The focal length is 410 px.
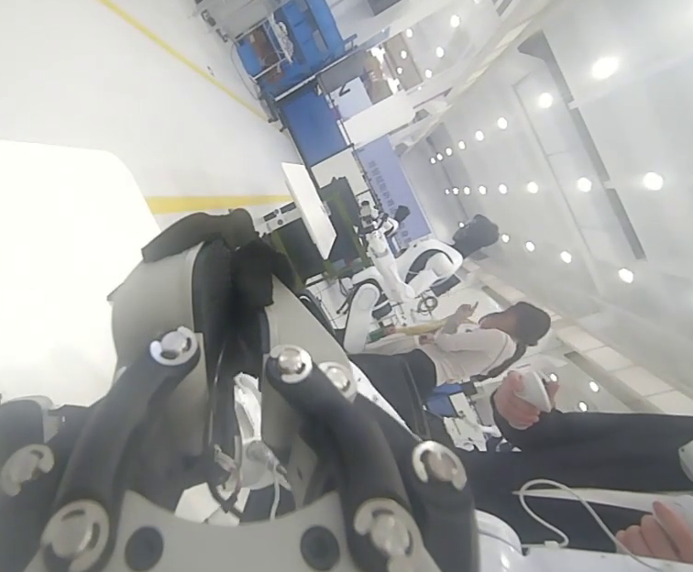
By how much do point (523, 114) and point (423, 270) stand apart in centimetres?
542.5

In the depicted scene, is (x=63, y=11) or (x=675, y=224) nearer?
(x=63, y=11)

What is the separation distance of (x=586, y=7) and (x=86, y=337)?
6.573 m

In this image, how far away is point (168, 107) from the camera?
2.657 metres

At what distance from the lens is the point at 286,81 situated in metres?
5.585

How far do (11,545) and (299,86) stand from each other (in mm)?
6384

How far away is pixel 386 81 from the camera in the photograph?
6.430 meters

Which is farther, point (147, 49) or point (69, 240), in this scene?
point (147, 49)

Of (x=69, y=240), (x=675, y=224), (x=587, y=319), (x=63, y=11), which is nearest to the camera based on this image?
(x=69, y=240)

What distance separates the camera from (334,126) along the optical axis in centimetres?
601.1

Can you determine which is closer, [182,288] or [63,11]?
[182,288]

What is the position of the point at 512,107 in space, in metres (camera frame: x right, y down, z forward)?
(2.381, -2.763, 6.920)

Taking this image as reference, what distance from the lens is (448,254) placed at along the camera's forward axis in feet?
8.543

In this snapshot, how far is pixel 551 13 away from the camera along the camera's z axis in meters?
5.701

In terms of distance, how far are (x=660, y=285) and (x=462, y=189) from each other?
278.4 cm

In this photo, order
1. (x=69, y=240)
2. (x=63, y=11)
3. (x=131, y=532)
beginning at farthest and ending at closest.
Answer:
(x=63, y=11)
(x=69, y=240)
(x=131, y=532)

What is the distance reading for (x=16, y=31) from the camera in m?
1.384

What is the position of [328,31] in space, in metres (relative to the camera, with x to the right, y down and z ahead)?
(-0.279, -3.362, 5.266)

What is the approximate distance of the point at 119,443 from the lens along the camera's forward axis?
0.219ft

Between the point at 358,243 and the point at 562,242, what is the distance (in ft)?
18.435

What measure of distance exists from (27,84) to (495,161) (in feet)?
23.106

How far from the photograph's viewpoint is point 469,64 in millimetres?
6464

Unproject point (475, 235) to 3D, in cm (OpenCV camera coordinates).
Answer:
(72.2, -32.6, 275.4)
